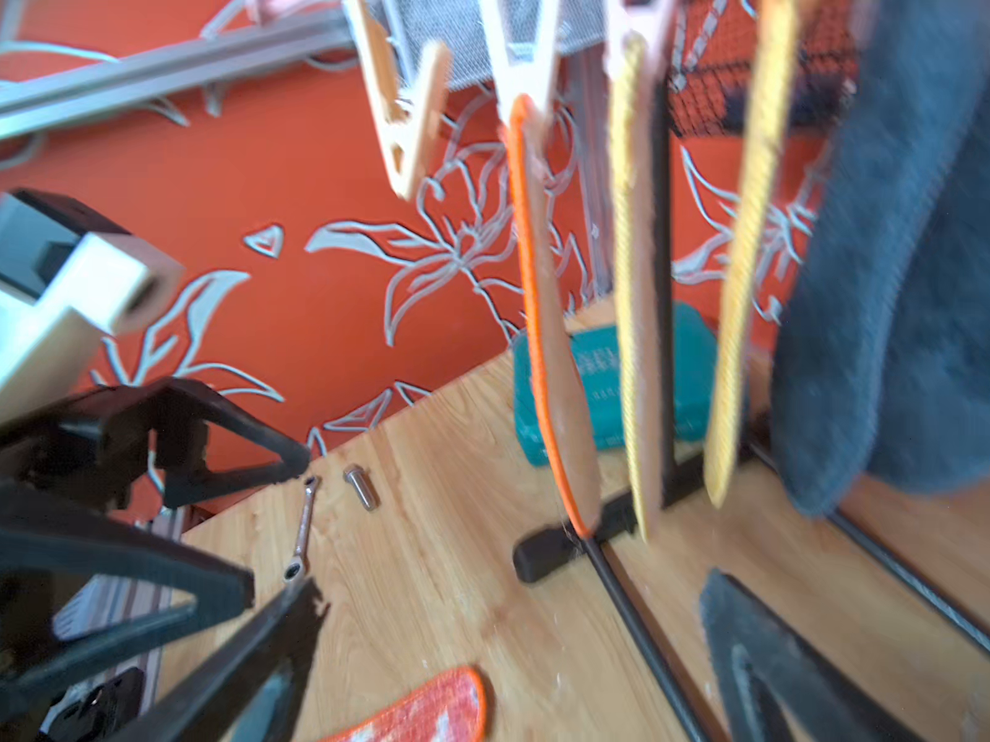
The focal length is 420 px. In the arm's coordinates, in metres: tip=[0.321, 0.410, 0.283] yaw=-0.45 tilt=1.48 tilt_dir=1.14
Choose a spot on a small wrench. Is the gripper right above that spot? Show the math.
Small wrench: at (298, 565)
Going straight down, the gripper lands: below the image
Gap right in the image ≈ -0.281 m
Gap up in the image ≈ 0.207 m
Image right, in the arm's axes = (cos(yaw), sin(yaw)) = (cos(-0.45), sin(-0.45)) = (0.900, -0.435)
Image up, in the arm's axes = (-sin(yaw), cos(yaw)) = (0.435, 0.900)
Move = gap right · image right + gap up · image up = -0.281 · (0.900, -0.435) + 0.207 · (0.435, 0.900) = (-0.163, 0.309) m
Goal = tip + move = (0.321, 0.410) + (-0.163, 0.309) = (0.158, 0.719) m
Length of the move = √((-0.163)² + 0.309²) = 0.349 m
Lined up (within 0.02 m)? 0.349 ≥ 0.02, so no
